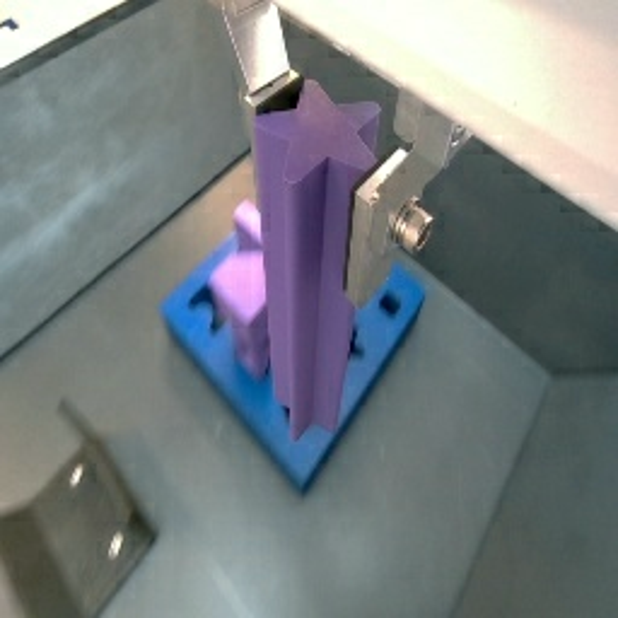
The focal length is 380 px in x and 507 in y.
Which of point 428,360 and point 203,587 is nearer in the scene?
point 203,587

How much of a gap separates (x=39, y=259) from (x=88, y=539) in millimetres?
277

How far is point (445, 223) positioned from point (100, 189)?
0.468 m

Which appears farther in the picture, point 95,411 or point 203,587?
point 95,411

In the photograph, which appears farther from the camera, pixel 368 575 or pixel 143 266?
pixel 143 266

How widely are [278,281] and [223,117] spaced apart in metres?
0.523

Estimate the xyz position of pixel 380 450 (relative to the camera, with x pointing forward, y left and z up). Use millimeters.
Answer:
(423, -88, -120)

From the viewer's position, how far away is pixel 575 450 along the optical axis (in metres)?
0.380

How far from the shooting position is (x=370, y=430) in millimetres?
433

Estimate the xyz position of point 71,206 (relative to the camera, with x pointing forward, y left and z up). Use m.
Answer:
(0.501, 0.310, 0.103)

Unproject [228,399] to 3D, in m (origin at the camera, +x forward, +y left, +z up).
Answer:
(0.424, 0.083, -0.077)

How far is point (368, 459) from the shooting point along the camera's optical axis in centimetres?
41.8

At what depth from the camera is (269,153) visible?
125 millimetres

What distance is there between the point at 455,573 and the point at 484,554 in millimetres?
32

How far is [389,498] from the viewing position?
40.1 centimetres

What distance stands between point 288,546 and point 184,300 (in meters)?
0.236

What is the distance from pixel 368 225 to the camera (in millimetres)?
102

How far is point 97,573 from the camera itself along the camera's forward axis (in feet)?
1.194

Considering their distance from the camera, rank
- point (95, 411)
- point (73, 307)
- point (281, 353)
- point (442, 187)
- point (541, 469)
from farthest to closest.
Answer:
point (73, 307) > point (442, 187) > point (95, 411) > point (541, 469) > point (281, 353)

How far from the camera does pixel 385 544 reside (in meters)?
0.382

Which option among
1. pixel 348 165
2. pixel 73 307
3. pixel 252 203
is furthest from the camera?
pixel 252 203

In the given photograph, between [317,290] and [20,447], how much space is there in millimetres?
442

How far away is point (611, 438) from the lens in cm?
36.5
